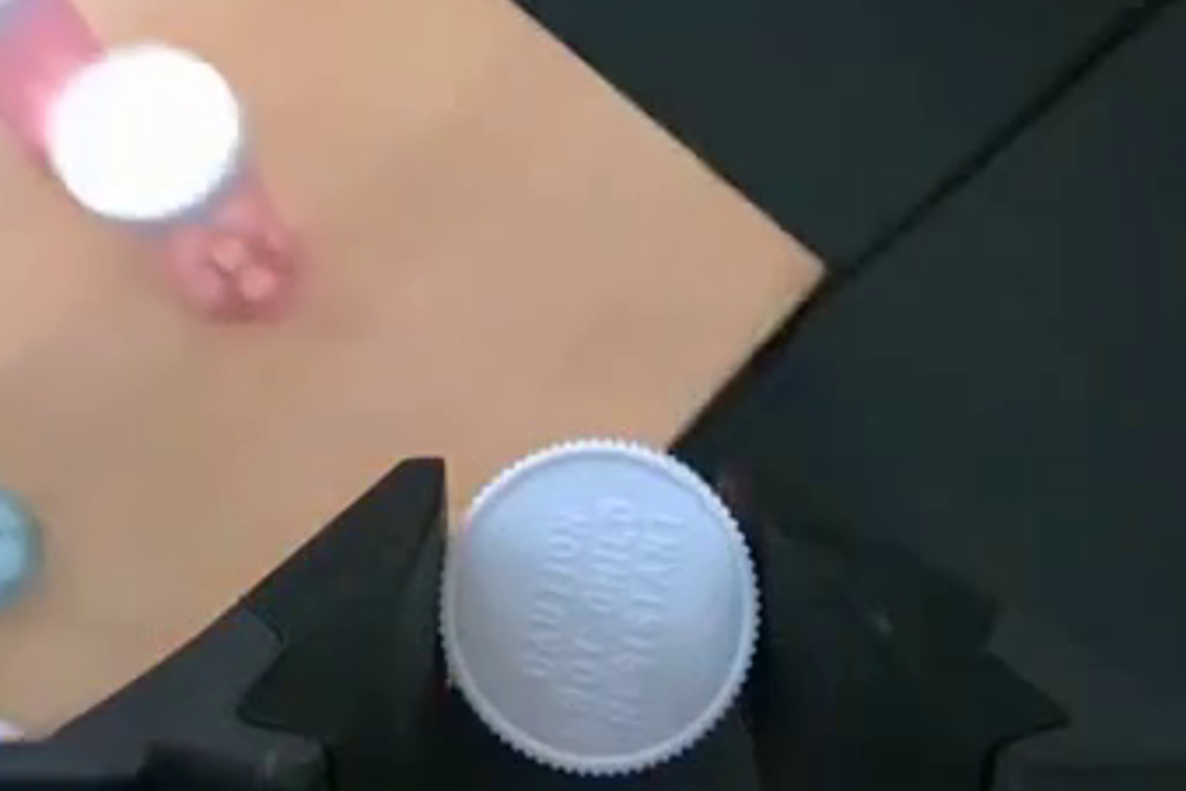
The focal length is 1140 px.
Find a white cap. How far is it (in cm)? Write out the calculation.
Pixel: (603, 607)
Edges: (599, 442), (599, 775)
Apparent size = 775 − 442 = 333 px
True size ≈ 2.6 cm
Depth = focal length × true size / apparent size = 1140 × 2.6 / 333 = 8.9 cm
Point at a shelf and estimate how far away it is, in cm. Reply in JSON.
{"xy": [474, 197], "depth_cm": 22.0}
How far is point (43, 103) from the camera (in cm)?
19.3
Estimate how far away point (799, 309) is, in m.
0.22
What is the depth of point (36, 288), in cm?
21.4
